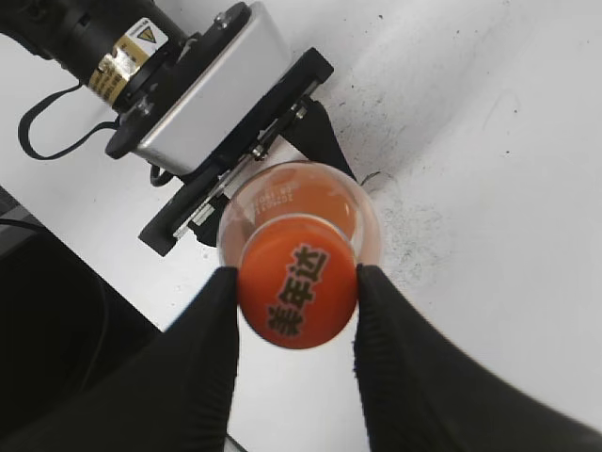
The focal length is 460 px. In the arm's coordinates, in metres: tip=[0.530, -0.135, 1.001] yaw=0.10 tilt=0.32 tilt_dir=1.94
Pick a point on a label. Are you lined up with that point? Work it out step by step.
Label: pixel (145, 38)
Spot straight below the gripper: (299, 305)
Error right in the picture ~ -0.079 m
Error up in the picture ~ 0.092 m
Picture right, in the arm's axes = (cos(yaw), sin(yaw)) = (cos(0.10), sin(0.10)) = (0.995, 0.100)
Picture up, in the arm's axes = (-sin(yaw), cos(yaw)) = (-0.100, 0.995)
Move = error right * picture right + error up * picture up = -0.079 * (0.995, 0.100) + 0.092 * (-0.100, 0.995) = (-0.088, 0.084) m
Goal = tip + move = (0.530, -0.135) + (-0.088, 0.084) = (0.442, -0.051) m
Length of the move = sqrt((-0.088)**2 + 0.084**2) = 0.122 m
Lined up (within 0.02 m)? 0.122 >= 0.02, so no
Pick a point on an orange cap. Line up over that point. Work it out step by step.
Orange cap: pixel (297, 282)
Spot straight below the gripper: (299, 305)
Error right in the picture ~ 0.000 m
Error up in the picture ~ 0.011 m
Picture right, in the arm's axes = (cos(yaw), sin(yaw)) = (cos(0.10), sin(0.10)) = (0.995, 0.100)
Picture up, in the arm's axes = (-sin(yaw), cos(yaw)) = (-0.100, 0.995)
Move = error right * picture right + error up * picture up = 0.000 * (0.995, 0.100) + 0.011 * (-0.100, 0.995) = (-0.001, 0.011) m
Goal = tip + move = (0.530, -0.135) + (-0.001, 0.011) = (0.529, -0.124) m
Length of the move = sqrt((-0.001)**2 + 0.011**2) = 0.011 m
Lined up before the move (within 0.02 m)? 0.011 < 0.02, so yes
